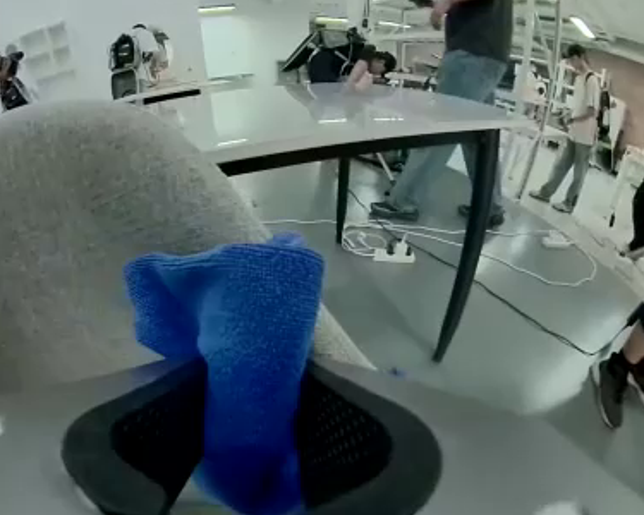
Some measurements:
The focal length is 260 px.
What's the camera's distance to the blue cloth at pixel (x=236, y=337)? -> 3.4 in
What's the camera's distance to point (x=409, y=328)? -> 36.1 in
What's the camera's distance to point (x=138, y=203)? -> 3.7 in
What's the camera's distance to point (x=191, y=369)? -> 3.3 in
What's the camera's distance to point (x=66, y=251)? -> 3.8 in
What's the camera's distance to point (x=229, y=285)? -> 3.5 in
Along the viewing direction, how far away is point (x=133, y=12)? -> 63.2 in
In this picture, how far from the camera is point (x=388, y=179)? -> 71.3 in
